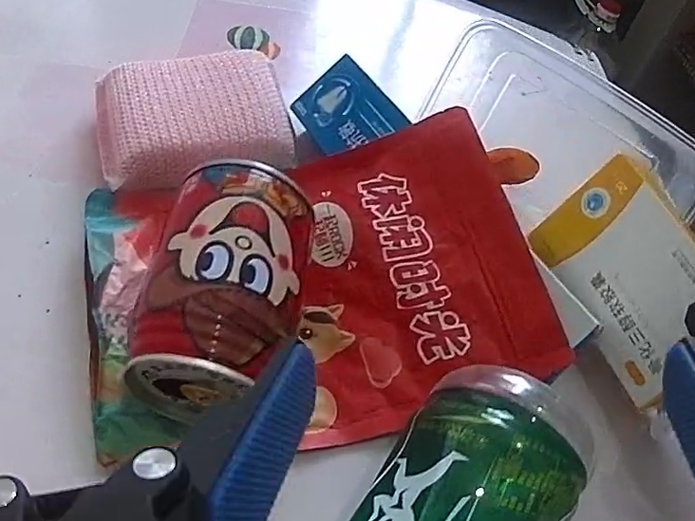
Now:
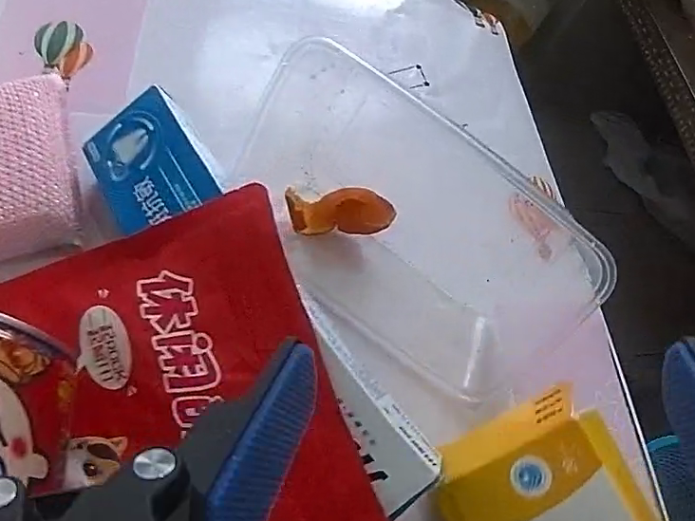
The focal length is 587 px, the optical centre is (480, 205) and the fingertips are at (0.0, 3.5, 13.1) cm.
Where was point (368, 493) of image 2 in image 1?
[557, 327]
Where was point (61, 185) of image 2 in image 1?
[283, 120]
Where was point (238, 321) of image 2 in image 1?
[448, 205]
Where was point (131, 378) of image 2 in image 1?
[352, 254]
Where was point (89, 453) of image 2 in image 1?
[307, 319]
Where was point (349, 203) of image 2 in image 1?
[505, 159]
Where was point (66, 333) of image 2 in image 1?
[309, 206]
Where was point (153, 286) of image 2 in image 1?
[372, 185]
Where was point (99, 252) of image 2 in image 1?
[320, 164]
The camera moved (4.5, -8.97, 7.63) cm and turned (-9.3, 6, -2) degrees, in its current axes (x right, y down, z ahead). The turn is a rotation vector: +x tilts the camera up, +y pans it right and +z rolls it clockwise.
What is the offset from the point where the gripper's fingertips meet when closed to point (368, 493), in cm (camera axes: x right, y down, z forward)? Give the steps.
In image 1: (557, 327)
Lens distortion: too large to triangulate
Estimated depth ≈ 18.6 cm
Right of the camera ≈ -3.9 cm
Down from the camera ≈ 10.1 cm
Offset = (right, down, depth) − fingertips = (-3.9, 10.1, 18.6) − (0.0, 3.5, 13.1) = (-3.9, 6.6, 5.5) cm
Between the fingers? no
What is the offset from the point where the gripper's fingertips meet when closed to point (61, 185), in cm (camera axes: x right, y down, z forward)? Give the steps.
In image 1: (283, 120)
Lens distortion: noticeable, but triangulation still works here
With the camera's turn undone = (283, 120) rotated by (9.3, -6, 2) degrees = (207, 5)
Shift in y = 5 − 185 = -180 px
Pixels from centre = 5 − 205 = -200 px
Depth = (focal length × move down − pixels from centre × move ahead) ÷ shift = (587 × (-8.97) − (-200) × 7.63) ÷ (-180) = (-5265.39 − (-1526)) ÷ (-180) = -3739.39 ÷ (-180) = 20.8 cm
Right of the camera ≈ -18.3 cm
Down from the camera ≈ -0.9 cm
Offset = (right, down, depth) − fingertips = (-18.3, -0.9, 20.8) − (0.0, 3.5, 13.1) = (-18.3, -4.4, 7.7) cm
Between the fingers? no
